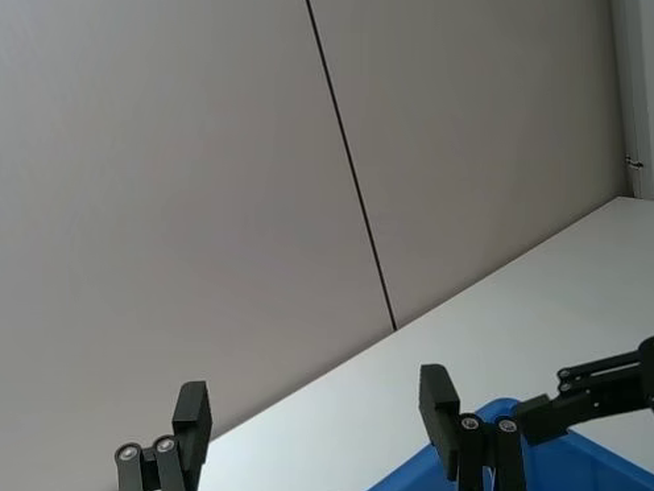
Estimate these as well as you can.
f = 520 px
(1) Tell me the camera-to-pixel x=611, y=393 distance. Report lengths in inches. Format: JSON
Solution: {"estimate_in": 9.4}
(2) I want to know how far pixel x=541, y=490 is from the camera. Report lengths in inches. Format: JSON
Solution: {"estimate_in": 14.8}
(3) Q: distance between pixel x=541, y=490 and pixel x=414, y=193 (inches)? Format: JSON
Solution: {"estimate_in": 12.7}
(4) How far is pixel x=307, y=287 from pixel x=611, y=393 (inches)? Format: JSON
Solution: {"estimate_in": 13.7}
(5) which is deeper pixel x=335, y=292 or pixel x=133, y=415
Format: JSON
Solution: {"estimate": "pixel x=335, y=292"}
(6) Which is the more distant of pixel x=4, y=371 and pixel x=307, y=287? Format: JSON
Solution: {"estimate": "pixel x=307, y=287"}
